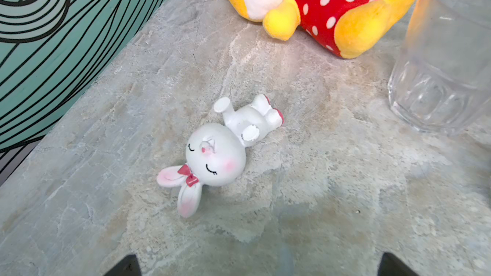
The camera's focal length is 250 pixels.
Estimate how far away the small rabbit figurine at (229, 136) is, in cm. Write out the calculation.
Physical size ≈ 9.2 cm
Opposite edges: (177, 200), (263, 95)
Size in pixels = √((263 - 177)² + (200 - 95)²) = 136 px
Distance = focal length · physical size / size in pixels = 250 · 9.2 / 136 = 16.9 cm
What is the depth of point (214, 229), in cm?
16.1
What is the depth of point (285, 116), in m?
0.209
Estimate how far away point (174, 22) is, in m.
0.291
